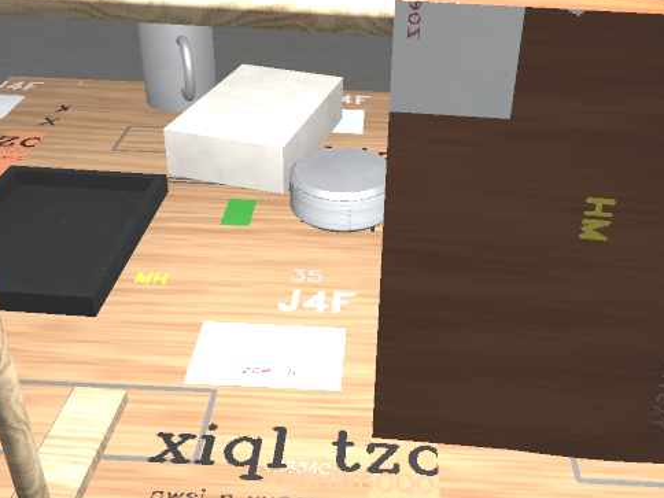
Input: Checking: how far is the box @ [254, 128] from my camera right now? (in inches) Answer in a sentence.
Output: Its depth is about 25.6 inches.
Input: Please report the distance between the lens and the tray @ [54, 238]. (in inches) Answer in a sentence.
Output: I'd estimate 22.9 inches.
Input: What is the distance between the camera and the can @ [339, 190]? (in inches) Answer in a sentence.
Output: I'd say 22.9 inches.
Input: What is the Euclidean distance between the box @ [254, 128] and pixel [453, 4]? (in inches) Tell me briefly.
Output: 17.6 inches
